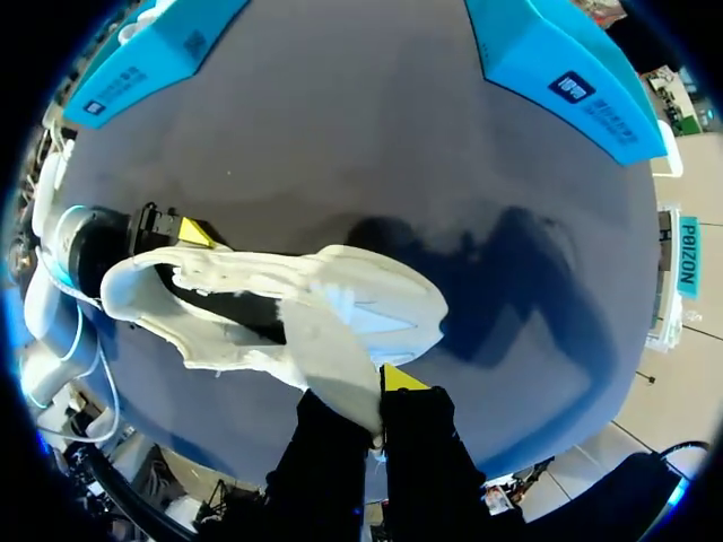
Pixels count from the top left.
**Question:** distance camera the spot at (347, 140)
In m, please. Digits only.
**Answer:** 0.205

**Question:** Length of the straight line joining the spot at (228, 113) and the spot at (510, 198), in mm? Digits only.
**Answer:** 339

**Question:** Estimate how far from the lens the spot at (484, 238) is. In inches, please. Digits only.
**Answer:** 9.0

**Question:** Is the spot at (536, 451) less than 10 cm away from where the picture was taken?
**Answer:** nope

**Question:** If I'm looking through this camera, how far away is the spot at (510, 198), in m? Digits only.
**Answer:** 0.227

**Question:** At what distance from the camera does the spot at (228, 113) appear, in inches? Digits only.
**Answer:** 7.3

